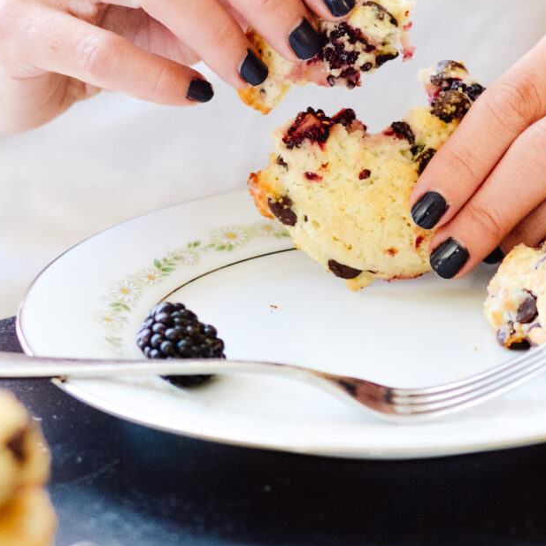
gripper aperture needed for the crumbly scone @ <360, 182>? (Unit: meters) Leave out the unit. 0.063
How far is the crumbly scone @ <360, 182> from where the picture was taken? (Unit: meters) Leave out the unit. 0.392
